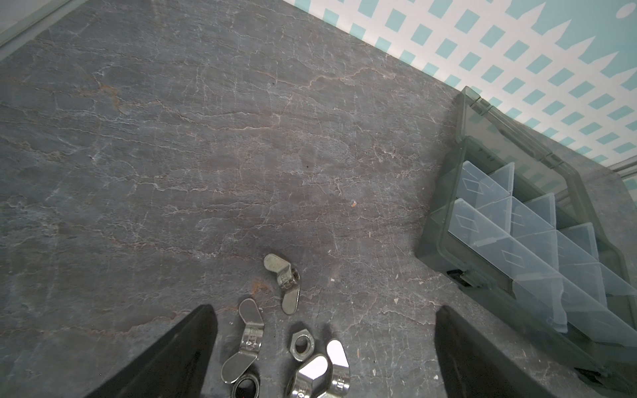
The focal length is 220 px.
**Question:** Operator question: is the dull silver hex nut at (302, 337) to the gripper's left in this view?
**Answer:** Yes.

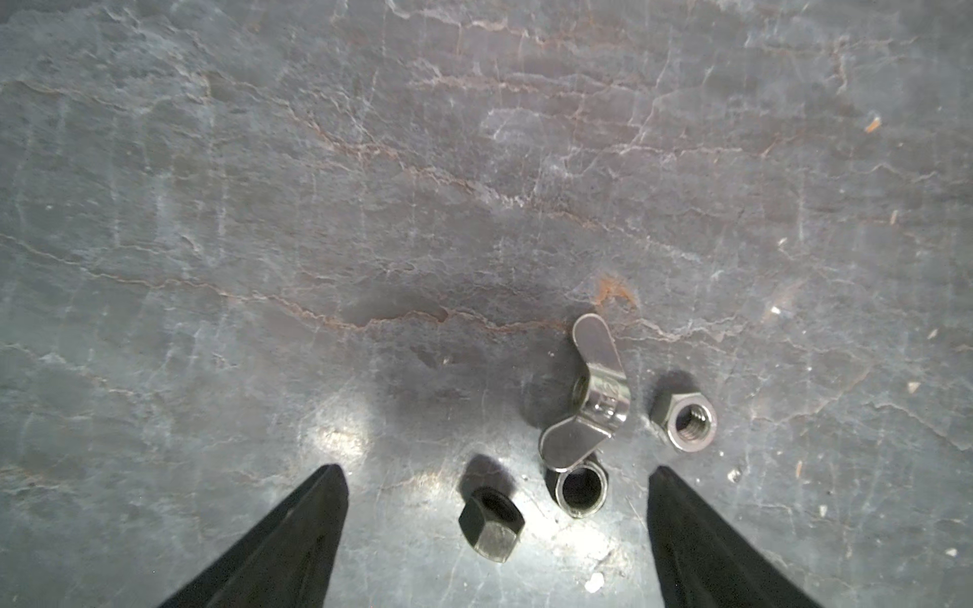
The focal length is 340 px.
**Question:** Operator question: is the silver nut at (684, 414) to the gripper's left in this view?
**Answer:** No.

